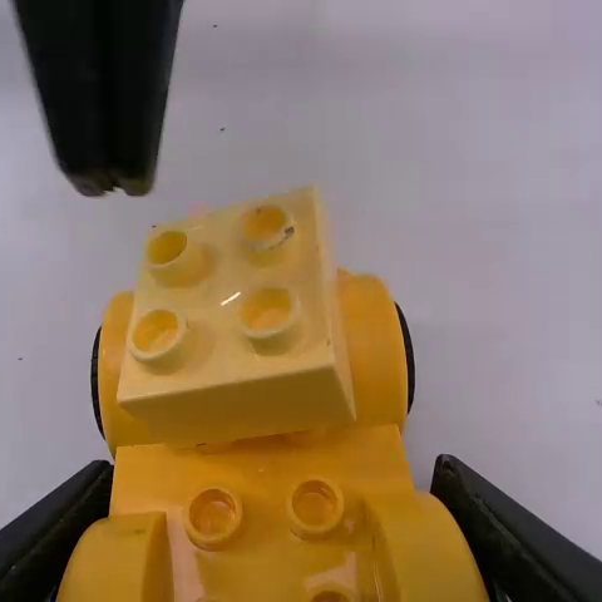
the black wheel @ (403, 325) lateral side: right
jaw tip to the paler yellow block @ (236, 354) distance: 4 centimetres
